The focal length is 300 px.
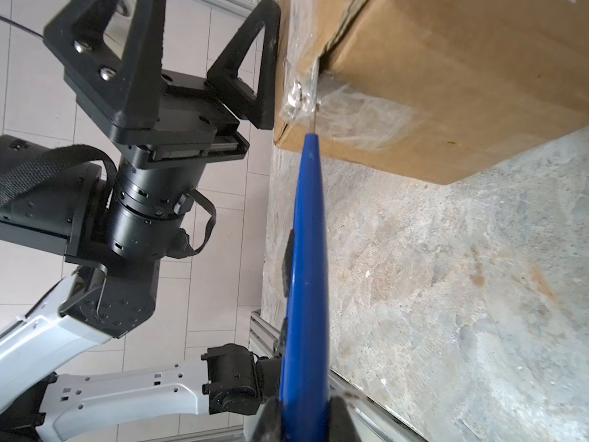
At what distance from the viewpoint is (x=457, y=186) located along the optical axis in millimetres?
251

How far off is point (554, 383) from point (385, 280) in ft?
0.538

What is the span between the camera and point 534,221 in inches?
7.64

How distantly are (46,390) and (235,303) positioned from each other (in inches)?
17.55

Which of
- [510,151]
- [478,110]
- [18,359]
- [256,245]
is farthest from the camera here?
[256,245]

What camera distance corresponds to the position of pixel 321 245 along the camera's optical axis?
0.314 ft

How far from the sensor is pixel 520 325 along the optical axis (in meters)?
0.192

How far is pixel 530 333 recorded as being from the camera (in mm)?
186

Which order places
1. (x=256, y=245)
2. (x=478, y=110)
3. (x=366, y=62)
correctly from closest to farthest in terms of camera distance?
(x=366, y=62), (x=478, y=110), (x=256, y=245)

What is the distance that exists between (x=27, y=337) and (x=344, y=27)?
13.52 inches

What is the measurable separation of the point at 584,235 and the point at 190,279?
71.8 centimetres

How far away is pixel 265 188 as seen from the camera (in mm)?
817

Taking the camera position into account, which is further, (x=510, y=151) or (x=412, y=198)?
(x=412, y=198)

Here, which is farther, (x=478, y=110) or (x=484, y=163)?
(x=484, y=163)

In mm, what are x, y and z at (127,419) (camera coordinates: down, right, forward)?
(241, -216, 367)

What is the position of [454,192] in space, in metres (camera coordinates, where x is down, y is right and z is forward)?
(-0.021, 0.137, 0.253)

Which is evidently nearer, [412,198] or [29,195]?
[29,195]

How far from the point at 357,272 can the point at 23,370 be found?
0.361 metres

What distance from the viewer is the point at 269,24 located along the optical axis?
0.712 ft

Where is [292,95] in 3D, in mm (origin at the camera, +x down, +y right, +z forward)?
(-56, -1, 150)

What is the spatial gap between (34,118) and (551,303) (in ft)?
2.916

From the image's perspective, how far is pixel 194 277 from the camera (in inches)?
28.98

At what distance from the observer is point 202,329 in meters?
0.736
